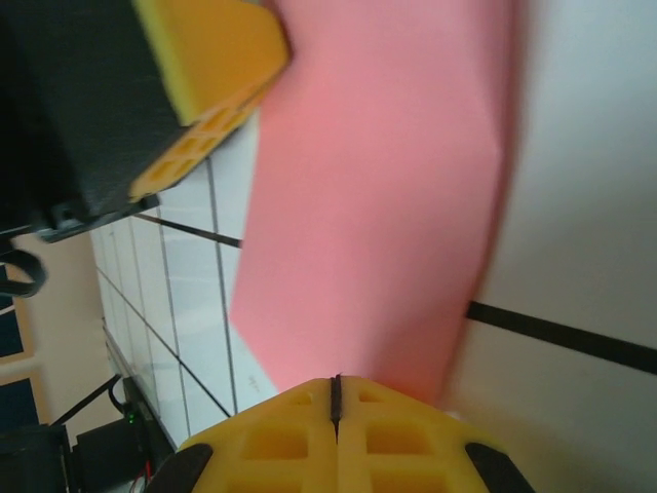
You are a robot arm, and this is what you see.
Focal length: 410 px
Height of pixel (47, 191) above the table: 6.5 centimeters
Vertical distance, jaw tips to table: 2.0 centimeters
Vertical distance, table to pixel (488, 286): 0.0 centimeters
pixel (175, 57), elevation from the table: 3.6 centimeters
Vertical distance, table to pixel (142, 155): 4.5 centimeters
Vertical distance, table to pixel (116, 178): 5.1 centimeters
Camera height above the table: 7.0 centimeters
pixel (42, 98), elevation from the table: 6.3 centimeters
